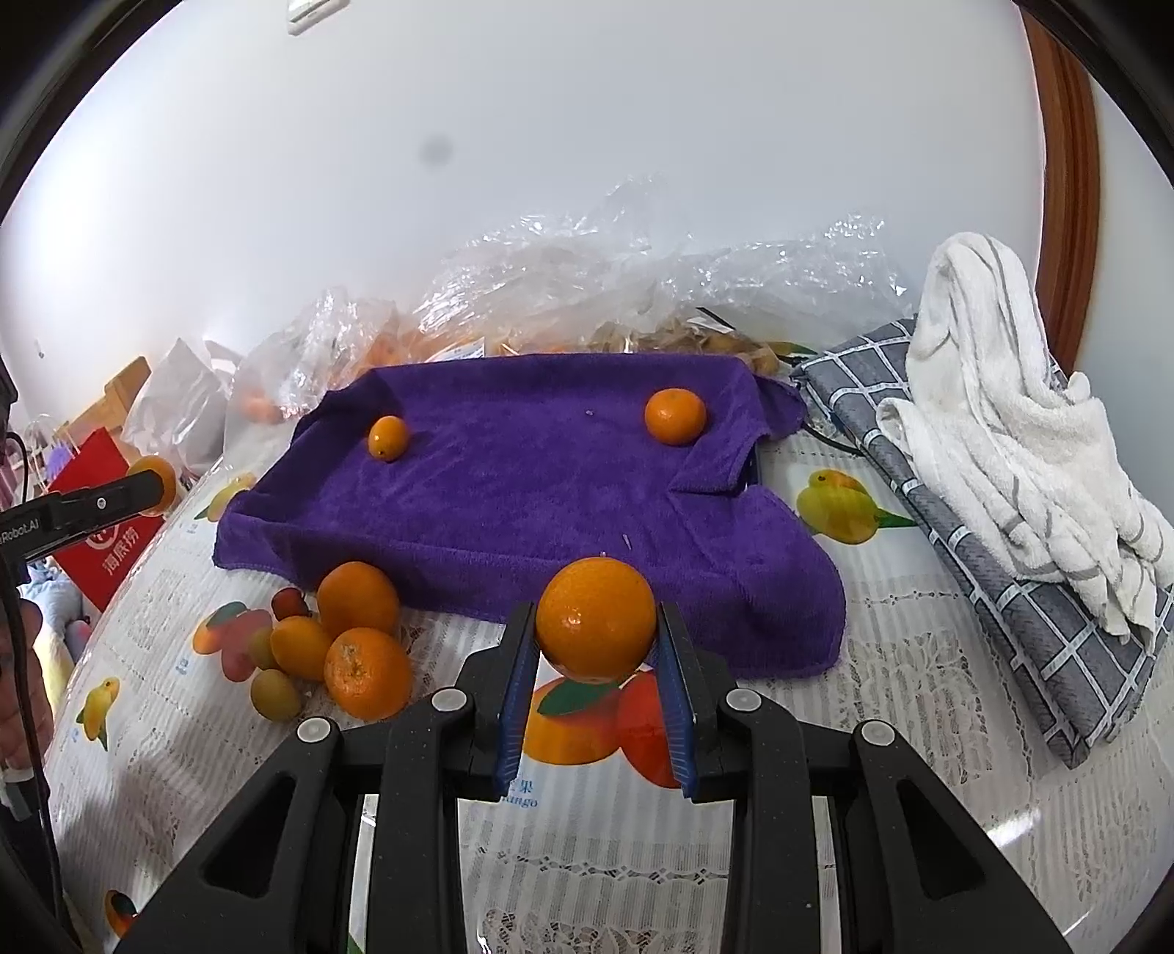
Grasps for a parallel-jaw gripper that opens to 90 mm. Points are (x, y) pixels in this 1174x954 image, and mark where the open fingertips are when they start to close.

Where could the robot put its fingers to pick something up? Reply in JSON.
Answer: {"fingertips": [[365, 446], [426, 453]]}

